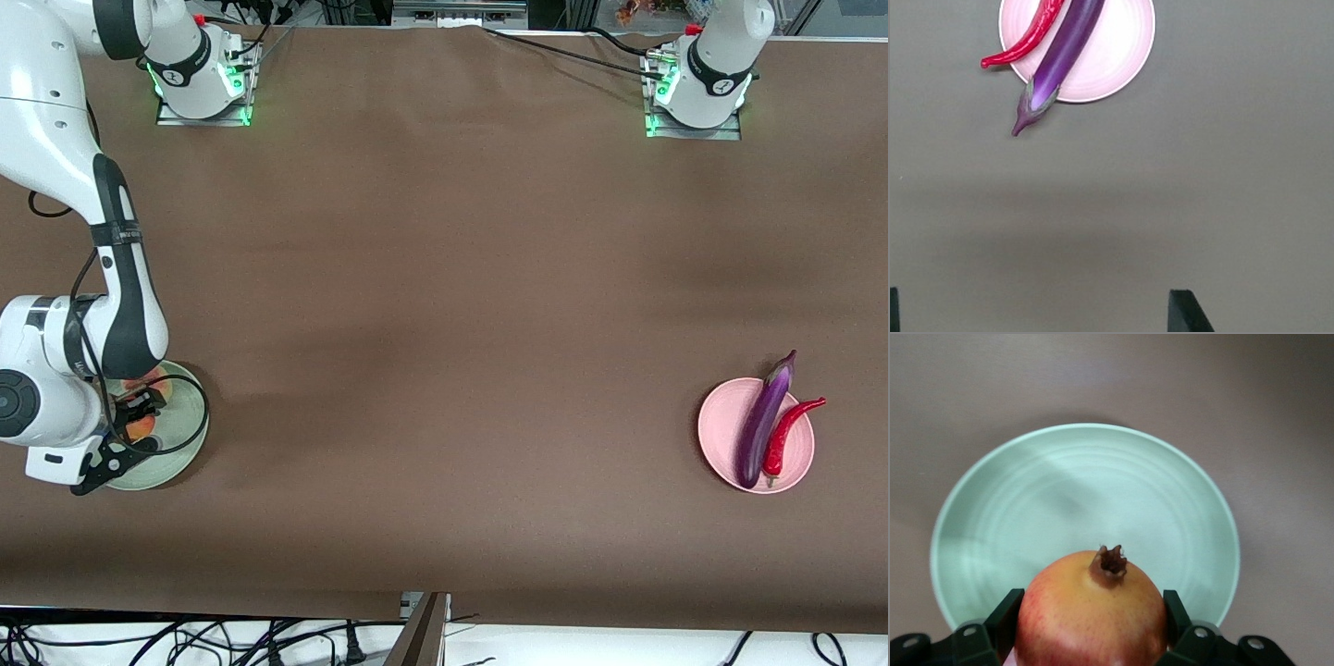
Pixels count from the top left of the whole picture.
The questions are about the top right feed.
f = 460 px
> offset fingertips→the eggplant seen at <1071, 33>, gripper frame, all three axes
Measure in centimetres. Return JSON. Count right and down and forward as positive.
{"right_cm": 1.9, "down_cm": -14.0, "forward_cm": 40.7}
